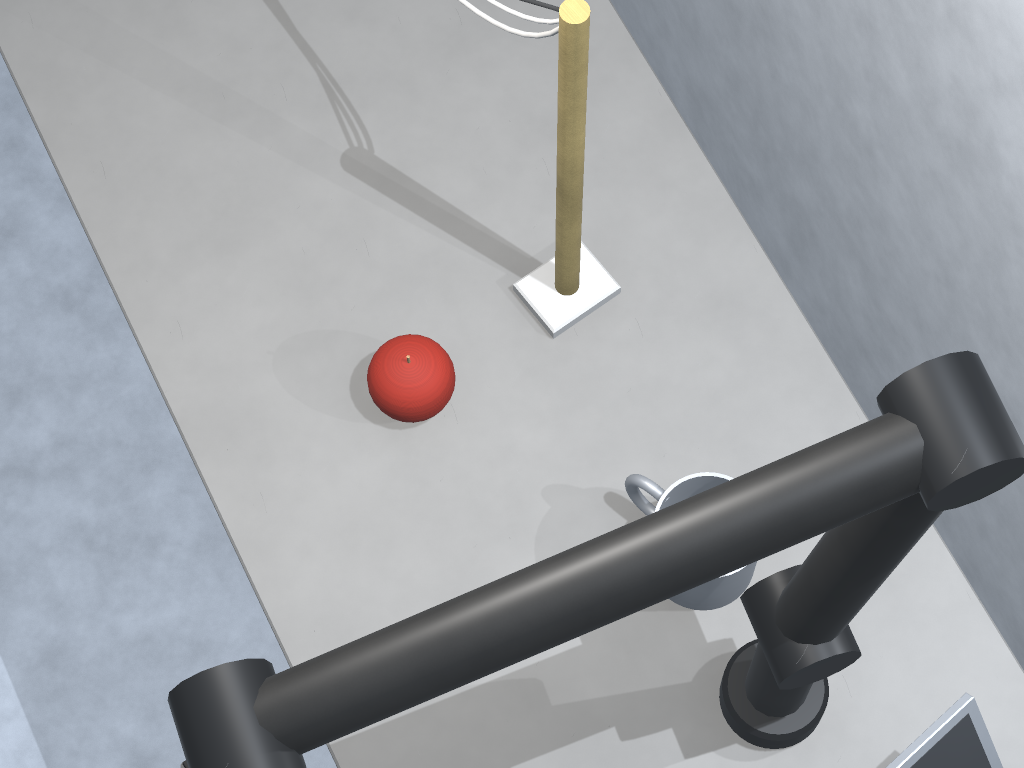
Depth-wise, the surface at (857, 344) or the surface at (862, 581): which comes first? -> surface at (862, 581)
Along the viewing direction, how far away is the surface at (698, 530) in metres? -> 1.1
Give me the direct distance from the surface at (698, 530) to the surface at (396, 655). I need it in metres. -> 0.2
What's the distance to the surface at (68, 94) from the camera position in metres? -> 1.8
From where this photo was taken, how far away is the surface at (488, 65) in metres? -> 1.8
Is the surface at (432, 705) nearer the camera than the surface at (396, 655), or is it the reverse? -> surface at (396, 655)
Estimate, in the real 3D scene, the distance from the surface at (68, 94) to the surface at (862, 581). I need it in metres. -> 0.9
